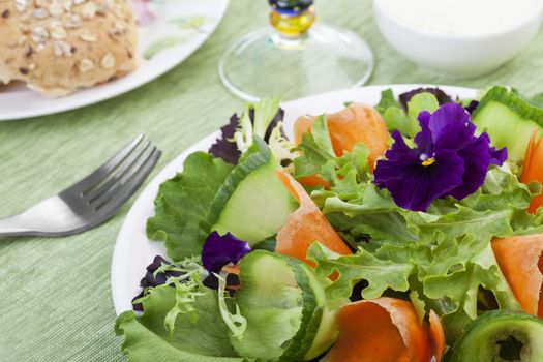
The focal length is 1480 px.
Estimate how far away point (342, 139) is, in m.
0.604
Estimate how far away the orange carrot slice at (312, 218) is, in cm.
55.8
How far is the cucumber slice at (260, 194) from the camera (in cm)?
57.2
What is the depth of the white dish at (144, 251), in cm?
60.7
